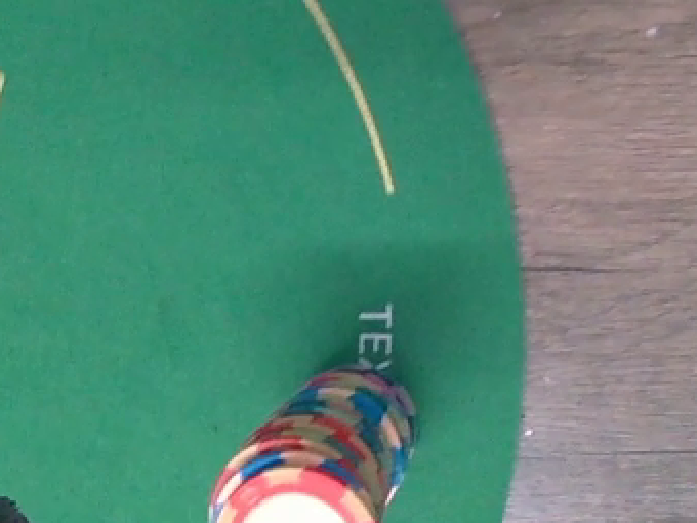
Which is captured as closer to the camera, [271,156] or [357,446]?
[357,446]

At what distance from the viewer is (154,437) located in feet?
0.91

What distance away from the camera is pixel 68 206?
0.28m

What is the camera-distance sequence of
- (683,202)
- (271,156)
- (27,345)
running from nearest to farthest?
(683,202) < (271,156) < (27,345)

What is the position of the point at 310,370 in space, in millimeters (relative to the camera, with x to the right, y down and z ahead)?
(-12, 36, 264)

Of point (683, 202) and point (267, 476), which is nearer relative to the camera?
point (267, 476)

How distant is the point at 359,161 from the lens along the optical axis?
0.847ft

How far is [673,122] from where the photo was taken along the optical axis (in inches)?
9.38

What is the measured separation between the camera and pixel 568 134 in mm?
245

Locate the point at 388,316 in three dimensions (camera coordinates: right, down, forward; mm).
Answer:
(13, 18, 258)

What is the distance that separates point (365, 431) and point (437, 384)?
5.8 centimetres

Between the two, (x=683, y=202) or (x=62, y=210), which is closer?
(x=683, y=202)

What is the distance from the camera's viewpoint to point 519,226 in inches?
9.83

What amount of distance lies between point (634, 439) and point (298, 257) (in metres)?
0.12

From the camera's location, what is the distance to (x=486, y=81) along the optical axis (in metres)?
0.25

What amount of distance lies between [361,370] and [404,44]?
104 mm

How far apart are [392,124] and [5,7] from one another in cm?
14.3

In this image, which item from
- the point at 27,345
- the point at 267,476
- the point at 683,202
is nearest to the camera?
the point at 267,476

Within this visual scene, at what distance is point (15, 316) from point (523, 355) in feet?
0.58

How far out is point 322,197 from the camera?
0.26m

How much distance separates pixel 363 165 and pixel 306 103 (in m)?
0.03

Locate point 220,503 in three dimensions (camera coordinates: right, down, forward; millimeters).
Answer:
(-30, 56, 188)

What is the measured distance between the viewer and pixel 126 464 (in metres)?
0.28
